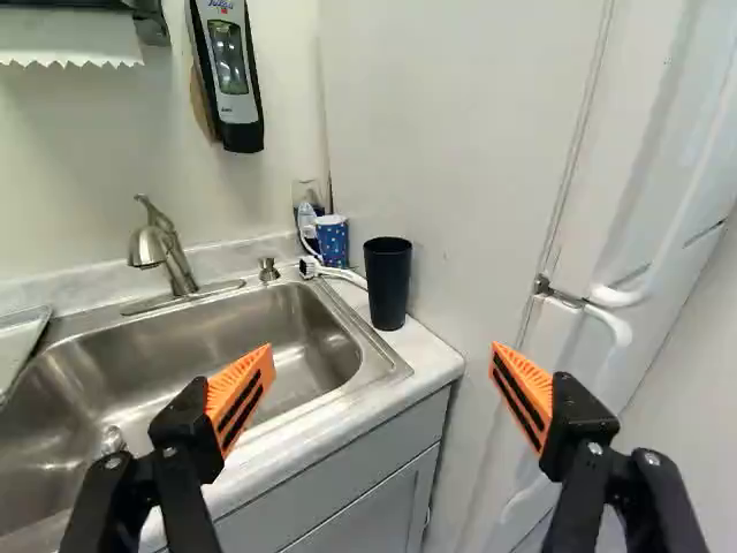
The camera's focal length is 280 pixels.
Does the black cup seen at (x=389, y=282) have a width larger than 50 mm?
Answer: Yep
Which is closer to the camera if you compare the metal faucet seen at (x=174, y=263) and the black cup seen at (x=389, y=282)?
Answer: The black cup
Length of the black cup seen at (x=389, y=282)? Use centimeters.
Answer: Approx. 18.1 cm
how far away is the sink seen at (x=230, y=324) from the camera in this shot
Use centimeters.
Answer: Approx. 67.8 cm
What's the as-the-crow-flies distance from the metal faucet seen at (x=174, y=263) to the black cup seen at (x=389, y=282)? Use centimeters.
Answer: Approx. 46.7 cm
